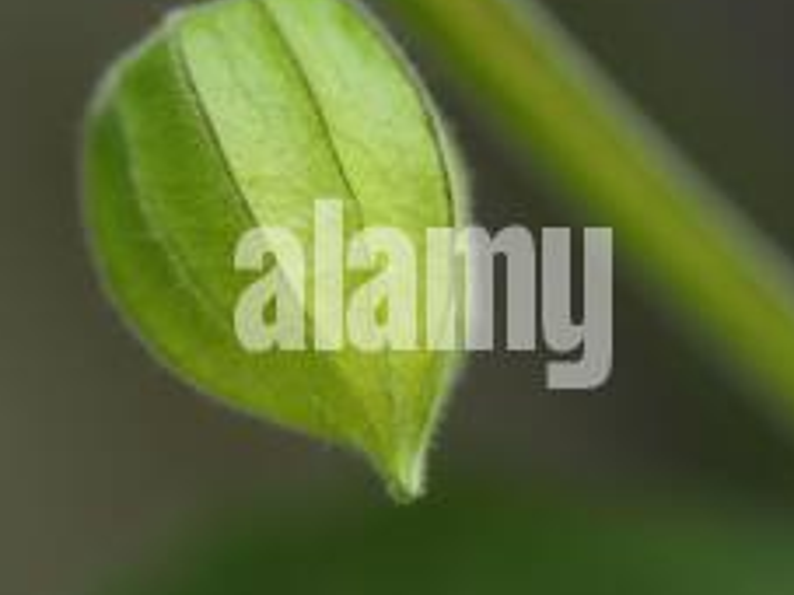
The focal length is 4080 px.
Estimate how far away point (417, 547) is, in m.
0.35
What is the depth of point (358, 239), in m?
0.23
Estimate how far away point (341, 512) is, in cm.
35.3
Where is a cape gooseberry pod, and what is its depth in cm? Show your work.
Location: (285, 218)
Edges: (190, 8), (410, 495)
Span in pixels = sqrt((410 - 190)^2 + (495 - 8)^2) = 534 px
Physical span: about 3.1 cm
Distance = focal length * physical span / span in pixels = 4080 * 3.1 / 534 = 23.7 cm
